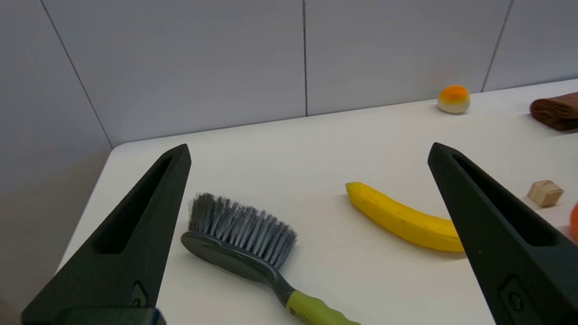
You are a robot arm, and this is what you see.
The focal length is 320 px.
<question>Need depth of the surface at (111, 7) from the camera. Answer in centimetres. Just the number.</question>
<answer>50</answer>
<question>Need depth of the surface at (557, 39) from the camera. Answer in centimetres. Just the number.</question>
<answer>67</answer>
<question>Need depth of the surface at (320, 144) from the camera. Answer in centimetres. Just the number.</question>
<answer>59</answer>
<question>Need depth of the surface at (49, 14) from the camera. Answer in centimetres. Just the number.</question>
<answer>49</answer>
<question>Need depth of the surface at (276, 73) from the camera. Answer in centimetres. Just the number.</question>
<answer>61</answer>
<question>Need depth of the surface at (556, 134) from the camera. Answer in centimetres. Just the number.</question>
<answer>57</answer>
